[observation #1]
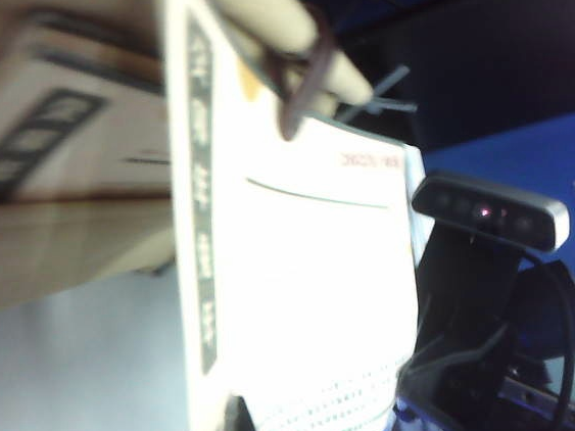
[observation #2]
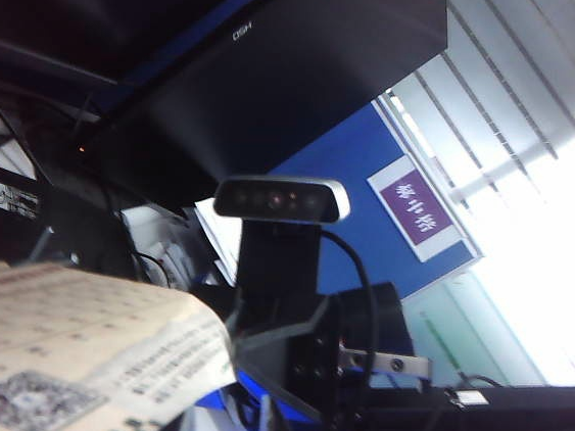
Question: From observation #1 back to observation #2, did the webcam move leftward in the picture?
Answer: yes

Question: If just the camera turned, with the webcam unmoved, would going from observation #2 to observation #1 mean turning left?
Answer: yes

